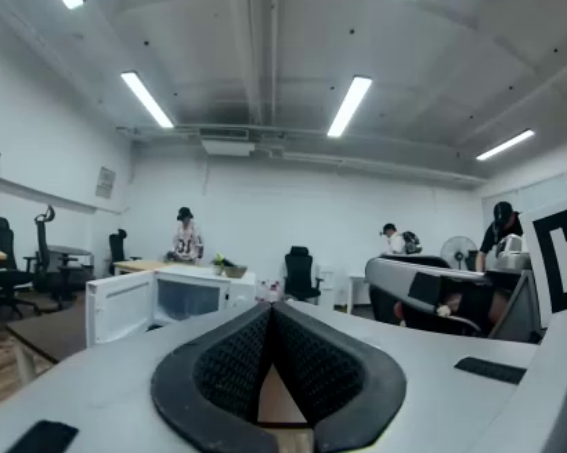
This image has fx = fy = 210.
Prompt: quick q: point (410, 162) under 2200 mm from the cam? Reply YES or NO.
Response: NO

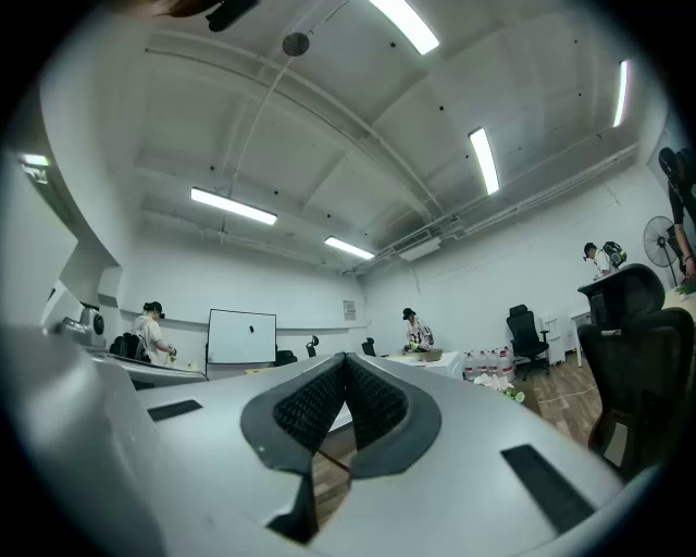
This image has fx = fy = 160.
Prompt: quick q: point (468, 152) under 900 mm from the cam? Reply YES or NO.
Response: NO

